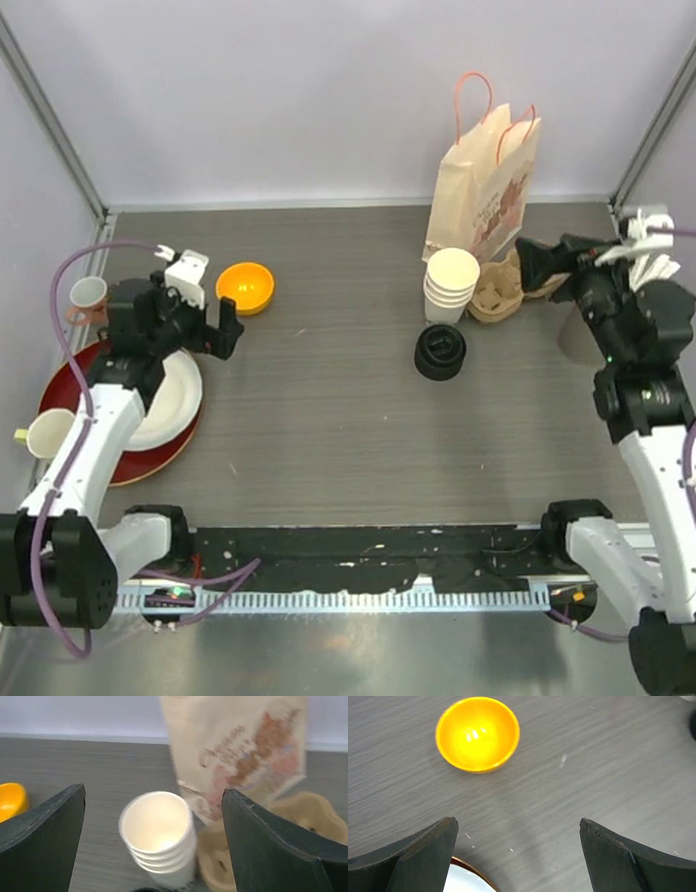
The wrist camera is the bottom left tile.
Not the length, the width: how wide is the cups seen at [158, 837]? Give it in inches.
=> 3.6
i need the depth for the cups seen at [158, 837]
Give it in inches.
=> 16.6
